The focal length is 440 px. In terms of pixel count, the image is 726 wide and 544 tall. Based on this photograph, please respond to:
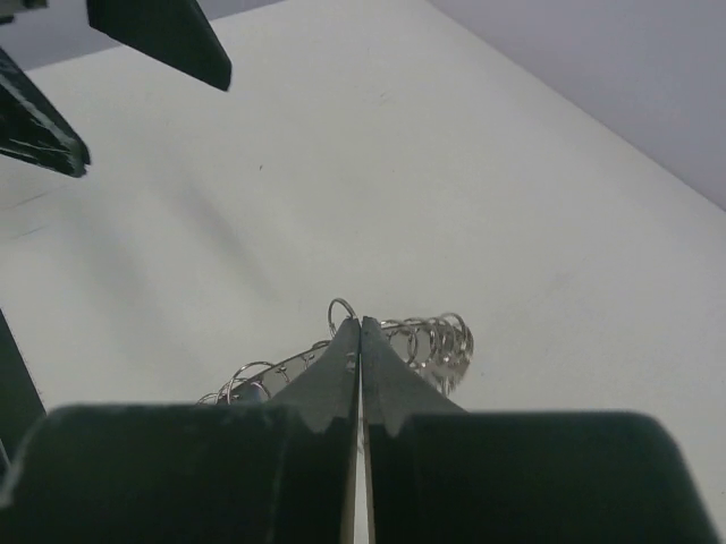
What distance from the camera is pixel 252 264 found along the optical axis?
16.63 inches

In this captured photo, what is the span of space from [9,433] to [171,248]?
19.0 cm

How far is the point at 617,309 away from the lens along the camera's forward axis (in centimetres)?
44.0

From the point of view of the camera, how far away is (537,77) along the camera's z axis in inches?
25.32

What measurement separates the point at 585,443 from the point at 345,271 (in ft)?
1.311

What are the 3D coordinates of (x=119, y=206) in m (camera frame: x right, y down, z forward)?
(-0.246, -0.072, 0.442)

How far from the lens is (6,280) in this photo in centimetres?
38.8

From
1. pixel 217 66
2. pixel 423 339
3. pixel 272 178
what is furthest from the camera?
pixel 272 178

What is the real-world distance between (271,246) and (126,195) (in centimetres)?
16.2

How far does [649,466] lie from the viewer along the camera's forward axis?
3.1 centimetres

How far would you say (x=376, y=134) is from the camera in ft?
1.767

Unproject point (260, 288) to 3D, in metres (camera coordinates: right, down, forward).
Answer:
(-0.096, 0.010, 0.410)

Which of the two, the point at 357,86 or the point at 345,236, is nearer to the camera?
the point at 345,236

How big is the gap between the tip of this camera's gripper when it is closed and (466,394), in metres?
0.257

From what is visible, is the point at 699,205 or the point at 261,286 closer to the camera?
the point at 261,286

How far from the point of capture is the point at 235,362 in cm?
37.0

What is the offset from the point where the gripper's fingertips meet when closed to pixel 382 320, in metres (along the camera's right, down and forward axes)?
(0.018, 0.021, 0.256)

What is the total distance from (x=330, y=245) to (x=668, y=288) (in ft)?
1.175

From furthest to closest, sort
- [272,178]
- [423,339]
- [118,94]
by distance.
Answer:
[118,94] → [272,178] → [423,339]

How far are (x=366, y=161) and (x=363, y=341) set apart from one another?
419 millimetres

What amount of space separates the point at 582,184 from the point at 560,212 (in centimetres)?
6.3

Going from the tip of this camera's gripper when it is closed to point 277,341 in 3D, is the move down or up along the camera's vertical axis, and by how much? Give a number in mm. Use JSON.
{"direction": "down", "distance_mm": 38}

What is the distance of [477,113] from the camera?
58.3cm

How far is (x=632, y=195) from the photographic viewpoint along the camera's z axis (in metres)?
0.532

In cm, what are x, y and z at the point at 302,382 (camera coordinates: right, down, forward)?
(-1.3, 2.2, 9.2)

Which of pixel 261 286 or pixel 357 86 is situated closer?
pixel 261 286

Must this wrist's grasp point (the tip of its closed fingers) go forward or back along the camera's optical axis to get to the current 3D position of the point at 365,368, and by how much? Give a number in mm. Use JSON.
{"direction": "back", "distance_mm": 48}
